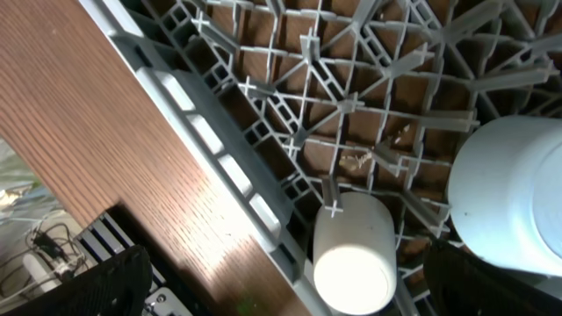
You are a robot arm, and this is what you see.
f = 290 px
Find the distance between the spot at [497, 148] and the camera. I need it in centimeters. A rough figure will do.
19 cm
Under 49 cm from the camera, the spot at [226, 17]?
yep
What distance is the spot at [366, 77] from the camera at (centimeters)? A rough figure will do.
27 cm
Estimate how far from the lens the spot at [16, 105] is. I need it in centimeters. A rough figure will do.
33 cm
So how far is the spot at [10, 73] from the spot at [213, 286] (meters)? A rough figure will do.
0.34 m
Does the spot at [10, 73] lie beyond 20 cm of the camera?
yep
